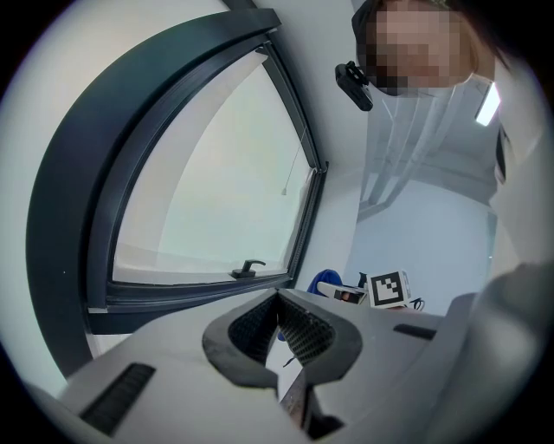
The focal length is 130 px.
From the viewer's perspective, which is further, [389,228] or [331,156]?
[389,228]

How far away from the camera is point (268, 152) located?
1.522 ft

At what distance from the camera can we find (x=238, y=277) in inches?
15.94

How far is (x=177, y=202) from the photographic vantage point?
24.2 centimetres

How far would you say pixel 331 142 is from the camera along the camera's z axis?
28.26 inches

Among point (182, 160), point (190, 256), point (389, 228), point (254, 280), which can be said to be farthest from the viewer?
point (389, 228)

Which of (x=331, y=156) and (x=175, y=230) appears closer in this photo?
(x=175, y=230)

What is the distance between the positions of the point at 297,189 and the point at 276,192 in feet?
0.76

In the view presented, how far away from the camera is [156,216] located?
20.8 centimetres

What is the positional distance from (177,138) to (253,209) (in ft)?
1.02

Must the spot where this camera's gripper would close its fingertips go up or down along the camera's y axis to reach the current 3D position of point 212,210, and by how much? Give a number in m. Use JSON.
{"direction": "up", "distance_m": 0.088}

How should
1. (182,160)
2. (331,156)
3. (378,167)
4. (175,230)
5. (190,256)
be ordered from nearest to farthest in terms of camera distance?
(182,160) < (175,230) < (190,256) < (331,156) < (378,167)

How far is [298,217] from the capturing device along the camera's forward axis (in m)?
0.81

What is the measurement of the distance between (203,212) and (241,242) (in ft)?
0.60

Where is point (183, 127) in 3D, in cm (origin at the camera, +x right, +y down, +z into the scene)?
(-19.6, -20.3, 20.7)

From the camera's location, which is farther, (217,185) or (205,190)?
(217,185)

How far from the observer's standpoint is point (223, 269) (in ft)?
1.30

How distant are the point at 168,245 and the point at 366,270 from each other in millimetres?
1885

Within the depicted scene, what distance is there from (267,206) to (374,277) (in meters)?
0.43

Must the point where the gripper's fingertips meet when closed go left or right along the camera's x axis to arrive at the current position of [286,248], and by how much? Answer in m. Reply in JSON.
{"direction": "right", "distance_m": 0.058}

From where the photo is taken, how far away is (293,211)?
755 millimetres

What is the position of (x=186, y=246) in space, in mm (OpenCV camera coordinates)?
(-218, 57, 279)

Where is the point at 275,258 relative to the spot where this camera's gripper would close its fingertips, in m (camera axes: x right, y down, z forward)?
(-0.010, 0.139, 0.582)

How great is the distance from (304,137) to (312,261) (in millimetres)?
710

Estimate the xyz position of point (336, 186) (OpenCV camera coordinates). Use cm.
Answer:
(41.5, -25.1, 83.6)

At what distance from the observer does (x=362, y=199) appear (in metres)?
1.65

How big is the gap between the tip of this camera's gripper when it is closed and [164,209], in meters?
0.28
